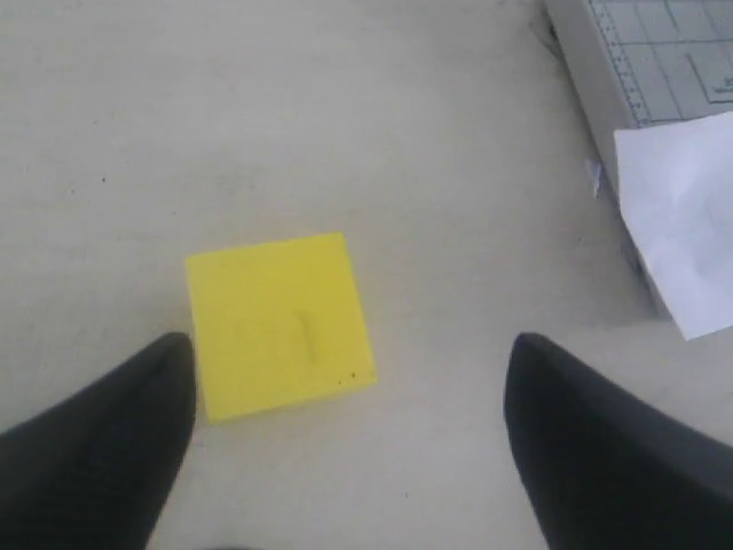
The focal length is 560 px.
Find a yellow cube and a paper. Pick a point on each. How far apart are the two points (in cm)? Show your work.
Yellow cube: pixel (281, 322), depth ~ 20.2 cm
Paper: pixel (682, 219), depth ~ 27.5 cm
Gap across the image ~ 18.8 cm
Depth gap = 27.5 - 20.2 = 7.3 cm
Distance = sqrt(gap across the image**2 + depth gap**2) = sqrt(18.8**2 + 7.3**2) = 20.2 cm
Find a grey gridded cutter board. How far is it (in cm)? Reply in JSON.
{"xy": [676, 59], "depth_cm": 31.9}
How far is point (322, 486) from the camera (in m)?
0.241
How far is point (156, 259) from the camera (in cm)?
26.6
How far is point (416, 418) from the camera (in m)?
0.258
